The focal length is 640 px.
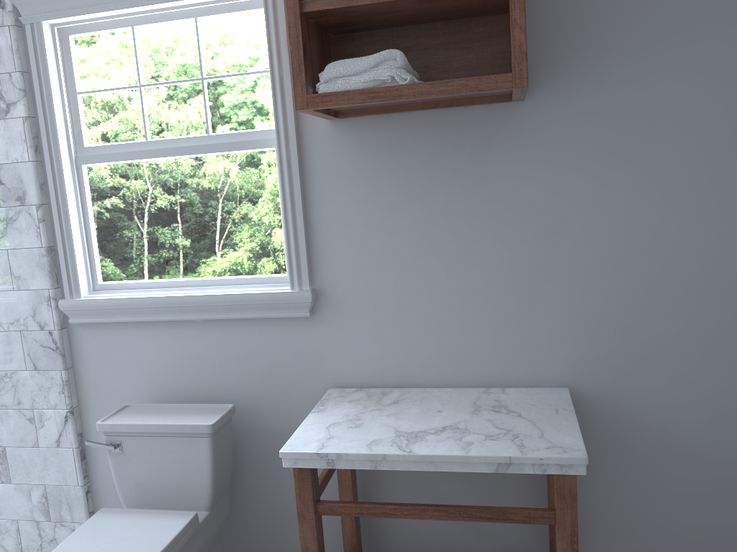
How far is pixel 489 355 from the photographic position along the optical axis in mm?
2180

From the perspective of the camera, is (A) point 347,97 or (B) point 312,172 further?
(B) point 312,172

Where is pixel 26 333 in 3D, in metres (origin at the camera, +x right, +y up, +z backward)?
(-2.52, -0.43, -4.71)

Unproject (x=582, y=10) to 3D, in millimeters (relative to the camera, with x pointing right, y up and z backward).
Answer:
(654, 812, -1950)

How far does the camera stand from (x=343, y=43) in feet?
6.88

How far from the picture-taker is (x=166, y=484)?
2.22m

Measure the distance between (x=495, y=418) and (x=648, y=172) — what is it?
900 mm

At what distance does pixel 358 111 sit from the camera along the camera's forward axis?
6.93 ft

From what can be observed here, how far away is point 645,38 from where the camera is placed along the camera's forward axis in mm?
1926

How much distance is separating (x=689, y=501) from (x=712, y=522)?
101 mm

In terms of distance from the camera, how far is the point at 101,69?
1413cm

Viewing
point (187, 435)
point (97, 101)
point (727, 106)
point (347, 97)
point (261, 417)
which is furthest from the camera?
point (97, 101)

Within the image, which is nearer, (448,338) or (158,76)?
(448,338)

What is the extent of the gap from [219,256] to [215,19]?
17.9 feet

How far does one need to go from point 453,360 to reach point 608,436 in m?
0.57

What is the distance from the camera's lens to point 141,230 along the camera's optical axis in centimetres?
1403

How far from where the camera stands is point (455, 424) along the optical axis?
1.89 m

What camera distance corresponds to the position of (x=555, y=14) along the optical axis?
1967mm

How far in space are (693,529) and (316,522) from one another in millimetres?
1278

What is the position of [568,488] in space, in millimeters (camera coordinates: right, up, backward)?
(521, -553, -1660)

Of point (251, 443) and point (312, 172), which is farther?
point (251, 443)

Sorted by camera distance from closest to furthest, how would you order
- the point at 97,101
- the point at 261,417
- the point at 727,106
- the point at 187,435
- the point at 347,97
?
the point at 347,97
the point at 727,106
the point at 187,435
the point at 261,417
the point at 97,101

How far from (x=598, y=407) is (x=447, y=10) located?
1.36 m
